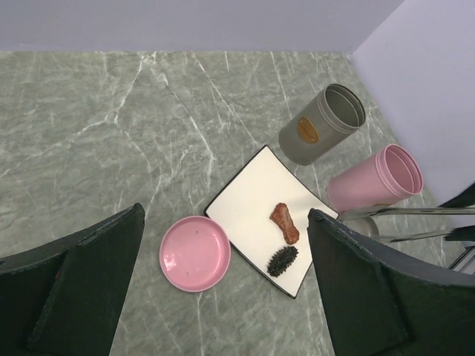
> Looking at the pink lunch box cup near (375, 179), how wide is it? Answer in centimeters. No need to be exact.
Maybe 10 centimeters.
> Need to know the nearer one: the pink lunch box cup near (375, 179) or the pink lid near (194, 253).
Looks like the pink lid.
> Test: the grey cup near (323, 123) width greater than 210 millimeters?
no
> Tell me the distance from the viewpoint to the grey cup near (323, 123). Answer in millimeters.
Approximately 544 millimeters.
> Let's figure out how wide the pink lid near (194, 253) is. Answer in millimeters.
111 millimeters or so.
